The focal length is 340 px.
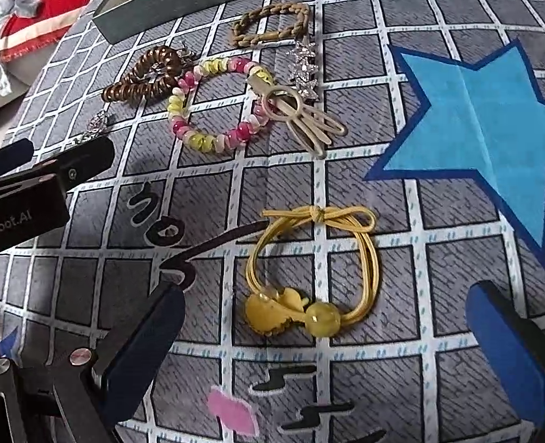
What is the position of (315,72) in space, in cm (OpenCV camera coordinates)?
(2.1, -7.9, 16.3)

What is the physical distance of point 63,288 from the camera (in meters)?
0.167

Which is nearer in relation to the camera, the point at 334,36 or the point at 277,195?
the point at 277,195

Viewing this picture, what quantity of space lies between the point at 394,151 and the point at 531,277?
8.2 centimetres

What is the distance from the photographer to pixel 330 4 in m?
0.190

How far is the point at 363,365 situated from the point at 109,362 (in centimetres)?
8.6

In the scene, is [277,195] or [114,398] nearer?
[114,398]

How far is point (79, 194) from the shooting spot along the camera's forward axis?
0.622 ft

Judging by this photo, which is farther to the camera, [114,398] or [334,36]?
[334,36]

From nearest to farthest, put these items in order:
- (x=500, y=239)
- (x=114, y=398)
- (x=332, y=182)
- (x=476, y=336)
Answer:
(x=114, y=398) → (x=476, y=336) → (x=500, y=239) → (x=332, y=182)

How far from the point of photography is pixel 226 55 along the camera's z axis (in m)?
0.195

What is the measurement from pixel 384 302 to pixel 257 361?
0.179 ft

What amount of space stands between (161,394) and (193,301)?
0.153 feet

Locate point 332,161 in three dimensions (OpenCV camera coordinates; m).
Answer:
(0.027, -0.027, 0.146)

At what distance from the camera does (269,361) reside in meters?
0.123

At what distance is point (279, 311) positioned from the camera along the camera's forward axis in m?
0.124

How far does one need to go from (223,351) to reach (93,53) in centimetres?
30.2

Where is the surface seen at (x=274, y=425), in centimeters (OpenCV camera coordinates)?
(-0.2, 7.9, 11.2)

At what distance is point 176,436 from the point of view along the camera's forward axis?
121mm

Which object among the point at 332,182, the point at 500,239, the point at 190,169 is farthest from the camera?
the point at 190,169

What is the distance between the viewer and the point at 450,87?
5.58 inches

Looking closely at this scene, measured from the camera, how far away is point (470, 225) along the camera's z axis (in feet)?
0.386

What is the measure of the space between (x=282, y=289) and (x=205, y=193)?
61mm
